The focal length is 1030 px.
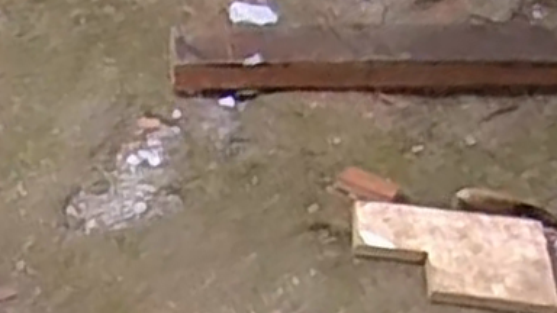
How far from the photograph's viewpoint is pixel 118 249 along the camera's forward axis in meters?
0.91

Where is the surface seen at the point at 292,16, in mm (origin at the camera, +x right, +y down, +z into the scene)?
(15, -157, 1158)

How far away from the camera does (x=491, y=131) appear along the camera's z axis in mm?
1056

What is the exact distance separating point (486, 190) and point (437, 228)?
0.290 ft

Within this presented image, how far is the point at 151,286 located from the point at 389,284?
210 mm

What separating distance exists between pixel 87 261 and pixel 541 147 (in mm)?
460

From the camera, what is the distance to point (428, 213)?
0.95 m

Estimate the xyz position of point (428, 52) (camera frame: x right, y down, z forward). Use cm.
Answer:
(15.0, -10.4, 105.5)

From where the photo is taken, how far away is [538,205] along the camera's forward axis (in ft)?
3.28

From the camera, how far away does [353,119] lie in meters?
1.05

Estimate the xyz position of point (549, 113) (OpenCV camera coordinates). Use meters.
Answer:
(0.274, -0.044, 1.079)

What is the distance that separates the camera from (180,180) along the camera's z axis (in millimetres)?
978

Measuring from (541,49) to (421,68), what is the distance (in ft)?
0.39

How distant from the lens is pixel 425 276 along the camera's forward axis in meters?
0.91

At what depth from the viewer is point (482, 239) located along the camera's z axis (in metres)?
0.94

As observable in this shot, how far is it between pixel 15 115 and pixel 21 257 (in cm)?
18.4

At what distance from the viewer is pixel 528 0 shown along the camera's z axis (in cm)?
121.1

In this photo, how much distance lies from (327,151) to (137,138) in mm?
188
